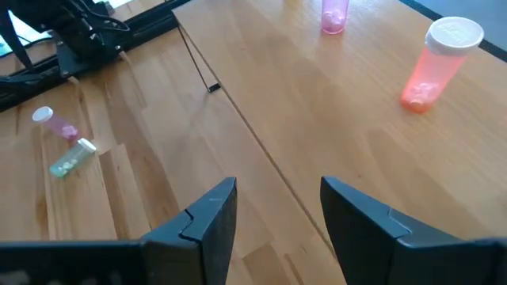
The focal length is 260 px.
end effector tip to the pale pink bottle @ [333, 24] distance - 193 millimetres
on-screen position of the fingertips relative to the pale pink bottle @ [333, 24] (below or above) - below
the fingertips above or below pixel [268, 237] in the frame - above
